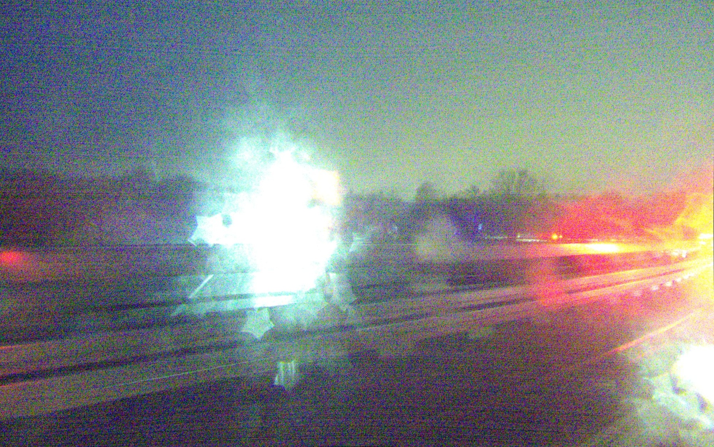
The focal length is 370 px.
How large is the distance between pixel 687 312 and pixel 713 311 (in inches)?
39.0

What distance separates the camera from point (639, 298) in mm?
7892

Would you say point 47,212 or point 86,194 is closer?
point 47,212

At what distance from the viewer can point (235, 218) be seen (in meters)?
64.9

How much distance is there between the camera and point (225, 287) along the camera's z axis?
2598 millimetres

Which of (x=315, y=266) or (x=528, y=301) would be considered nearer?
(x=315, y=266)

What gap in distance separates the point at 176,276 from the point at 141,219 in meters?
48.2

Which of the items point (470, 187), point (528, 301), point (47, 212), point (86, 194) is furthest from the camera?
point (470, 187)

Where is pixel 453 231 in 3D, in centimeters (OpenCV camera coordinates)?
(88, 5, 347)

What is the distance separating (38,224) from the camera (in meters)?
28.9

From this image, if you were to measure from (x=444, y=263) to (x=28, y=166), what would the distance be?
38126 millimetres

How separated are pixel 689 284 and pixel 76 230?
40137mm

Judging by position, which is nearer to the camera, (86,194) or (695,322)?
(695,322)

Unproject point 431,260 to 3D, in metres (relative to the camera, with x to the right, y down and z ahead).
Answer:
(0.68, 0.31, 3.48)

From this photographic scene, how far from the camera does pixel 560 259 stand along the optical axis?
5201mm

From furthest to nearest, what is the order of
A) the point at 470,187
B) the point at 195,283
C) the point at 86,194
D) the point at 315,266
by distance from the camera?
1. the point at 470,187
2. the point at 86,194
3. the point at 315,266
4. the point at 195,283

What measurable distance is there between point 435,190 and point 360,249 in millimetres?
1310

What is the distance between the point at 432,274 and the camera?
343 cm

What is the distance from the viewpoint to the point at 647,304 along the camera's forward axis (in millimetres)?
7441

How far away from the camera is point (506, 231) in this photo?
144 feet

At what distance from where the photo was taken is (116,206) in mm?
41622

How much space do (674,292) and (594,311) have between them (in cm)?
425

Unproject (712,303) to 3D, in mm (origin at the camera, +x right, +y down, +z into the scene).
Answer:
(7772, 1630, 8062)
